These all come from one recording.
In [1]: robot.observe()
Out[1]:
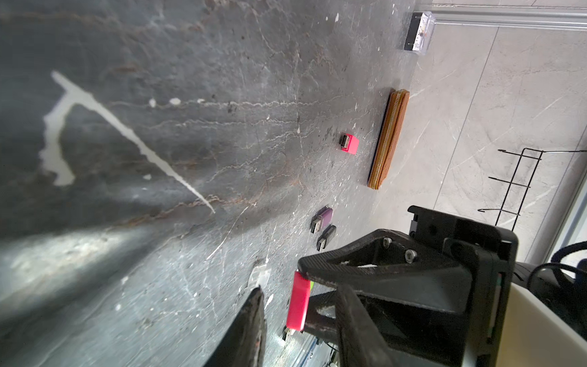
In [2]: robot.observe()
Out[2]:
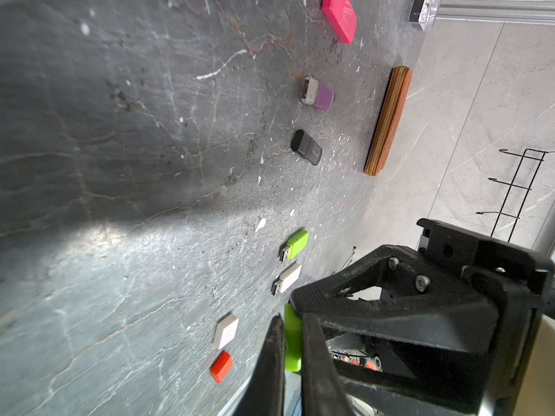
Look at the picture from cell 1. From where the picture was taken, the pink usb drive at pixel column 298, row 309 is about 106 mm away.
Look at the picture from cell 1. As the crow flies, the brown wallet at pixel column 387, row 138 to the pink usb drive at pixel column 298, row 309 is 397 mm.
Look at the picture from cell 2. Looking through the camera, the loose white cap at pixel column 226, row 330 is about 181 mm away.
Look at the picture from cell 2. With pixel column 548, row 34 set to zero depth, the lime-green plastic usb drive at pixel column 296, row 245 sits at -278 mm.
